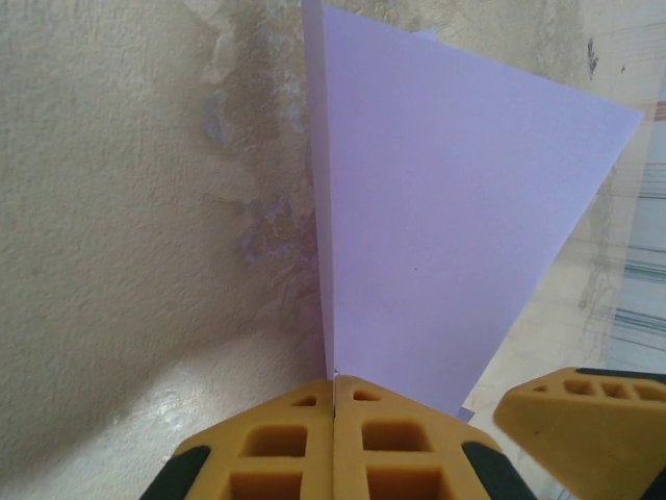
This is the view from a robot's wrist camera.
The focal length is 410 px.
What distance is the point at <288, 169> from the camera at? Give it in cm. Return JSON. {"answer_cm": 11.1}
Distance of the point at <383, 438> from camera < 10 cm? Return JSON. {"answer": true}
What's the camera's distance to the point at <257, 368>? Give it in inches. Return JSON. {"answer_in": 4.5}
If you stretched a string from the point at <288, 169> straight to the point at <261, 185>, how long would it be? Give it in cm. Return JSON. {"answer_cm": 1.0}
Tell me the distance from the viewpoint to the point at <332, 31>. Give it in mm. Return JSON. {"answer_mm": 110}
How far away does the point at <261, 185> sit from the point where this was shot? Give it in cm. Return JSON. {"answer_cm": 10.6}
